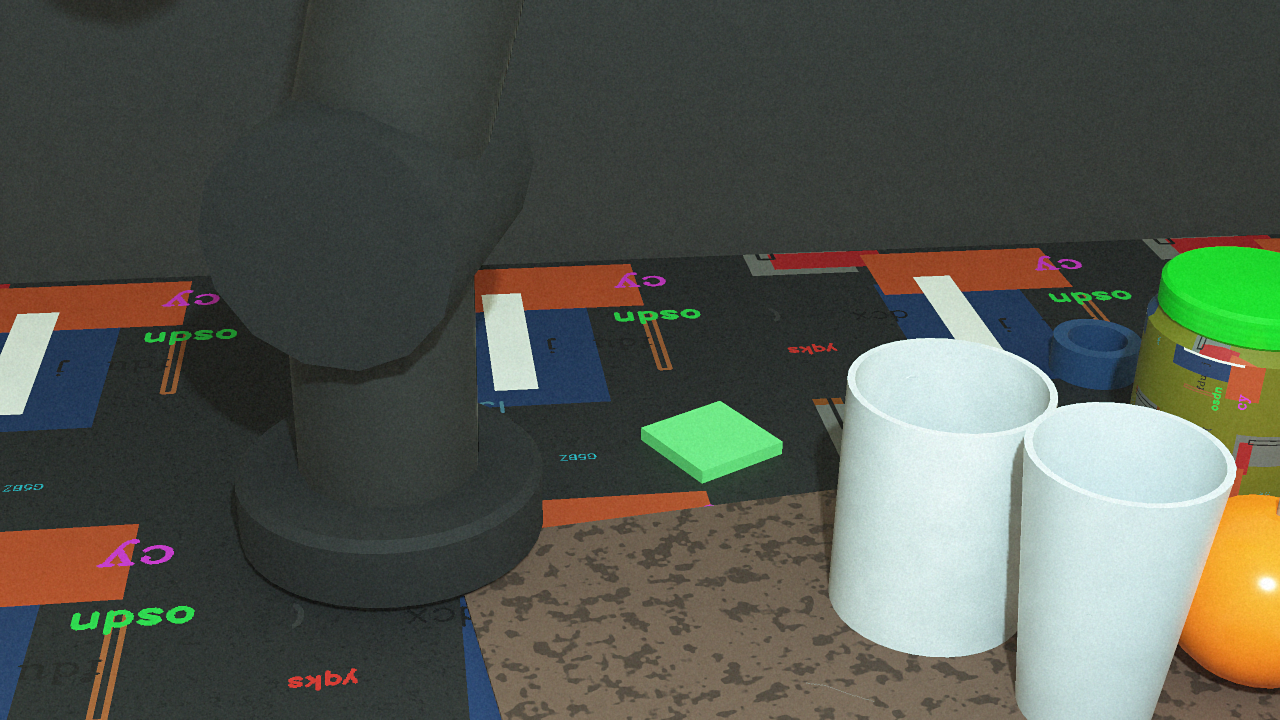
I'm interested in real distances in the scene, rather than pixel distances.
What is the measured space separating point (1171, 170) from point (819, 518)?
1.872 ft

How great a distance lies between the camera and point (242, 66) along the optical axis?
1075mm

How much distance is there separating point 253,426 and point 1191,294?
45.0 cm

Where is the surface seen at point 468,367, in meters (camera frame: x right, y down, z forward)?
(-0.072, 0.003, 0.705)

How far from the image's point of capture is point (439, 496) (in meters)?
0.714

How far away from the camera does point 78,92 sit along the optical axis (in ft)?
3.502

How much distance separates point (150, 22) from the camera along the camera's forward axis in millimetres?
1053

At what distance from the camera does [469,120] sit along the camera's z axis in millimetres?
637

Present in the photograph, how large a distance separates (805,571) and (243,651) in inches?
9.48

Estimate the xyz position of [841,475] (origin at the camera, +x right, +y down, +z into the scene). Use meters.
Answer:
(0.083, 0.047, 0.684)

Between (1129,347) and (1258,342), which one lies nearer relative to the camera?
(1258,342)

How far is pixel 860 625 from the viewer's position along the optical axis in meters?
0.691

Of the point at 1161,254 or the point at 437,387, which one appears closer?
the point at 437,387

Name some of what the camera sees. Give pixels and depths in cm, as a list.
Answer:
- mug (933,494): 64.5 cm
- cup (1111,555): 58.4 cm

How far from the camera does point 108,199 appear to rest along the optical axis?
3.619ft

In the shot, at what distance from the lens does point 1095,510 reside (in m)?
0.577

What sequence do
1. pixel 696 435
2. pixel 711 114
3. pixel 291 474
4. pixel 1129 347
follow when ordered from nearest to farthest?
pixel 291 474 → pixel 696 435 → pixel 1129 347 → pixel 711 114

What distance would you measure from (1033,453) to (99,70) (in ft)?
2.312
